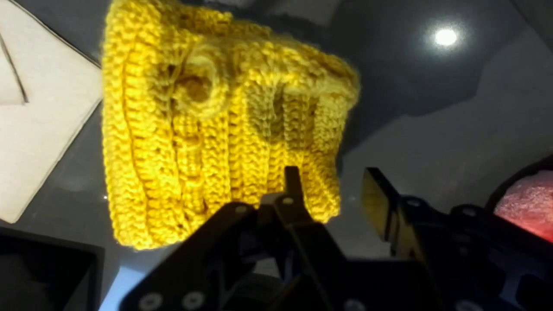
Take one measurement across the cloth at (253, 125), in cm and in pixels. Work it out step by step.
True size ≈ 13.4 cm
Endpoints: (102, 125), (344, 125)
Size in pixels = 344 - 102 = 242 px
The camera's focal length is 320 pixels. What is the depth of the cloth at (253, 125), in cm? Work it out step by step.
Depth = focal length * true size / size in pixels = 320 * 13.4 / 242 = 17.7 cm
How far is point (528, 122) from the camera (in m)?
0.240
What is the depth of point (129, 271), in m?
0.299
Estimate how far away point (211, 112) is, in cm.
15.7
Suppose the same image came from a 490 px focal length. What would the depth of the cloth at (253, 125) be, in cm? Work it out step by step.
Depth = focal length * true size / size in pixels = 490 * 13.4 / 242 = 27.1 cm
